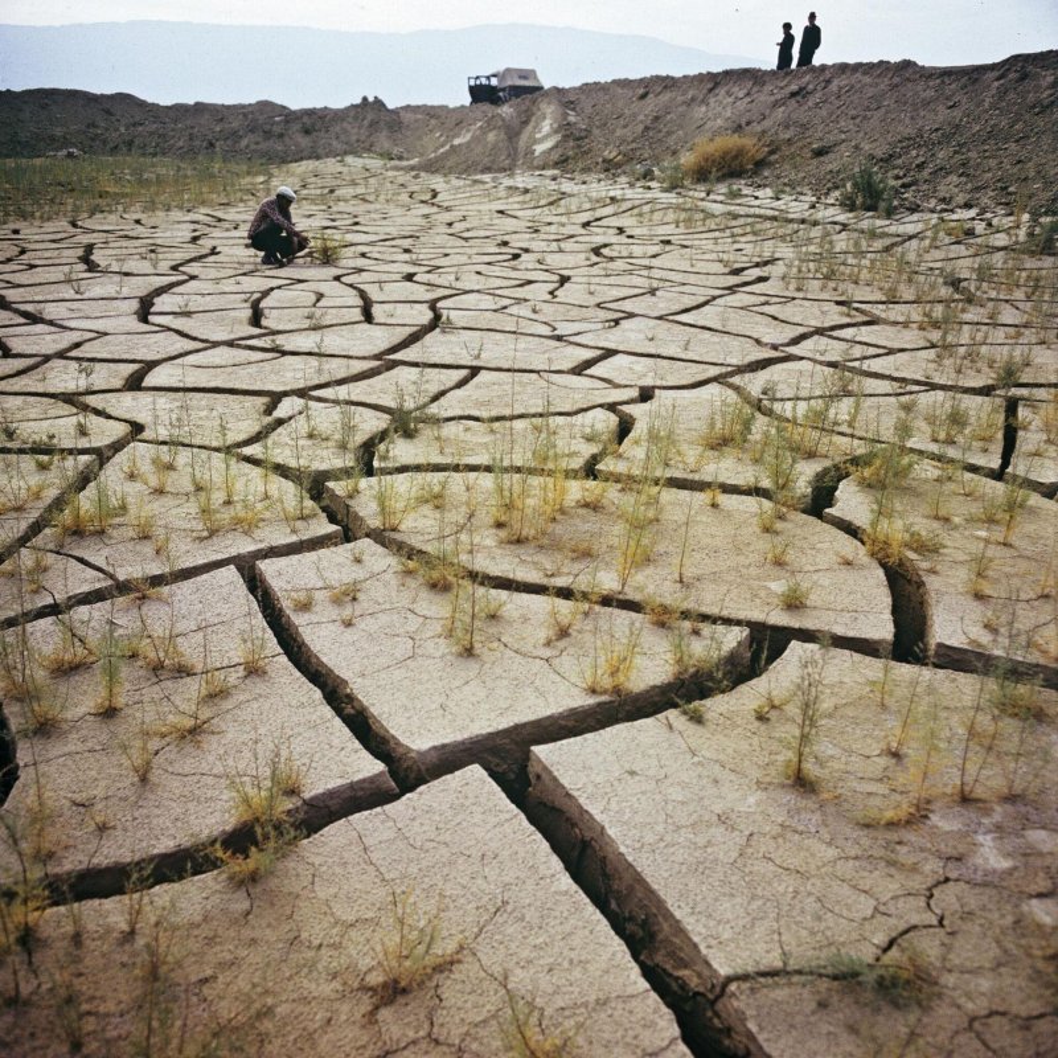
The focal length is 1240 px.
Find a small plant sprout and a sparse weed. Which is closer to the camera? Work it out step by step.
Small plant sprout: at (807, 713), depth ≈ 290.0 cm
Sparse weed: at (411, 948), depth ≈ 255.5 cm
Depths: 255.5 < 290.0
Closer to the camera: sparse weed
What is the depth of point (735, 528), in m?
3.602
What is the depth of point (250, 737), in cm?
290.8
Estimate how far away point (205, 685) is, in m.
3.014
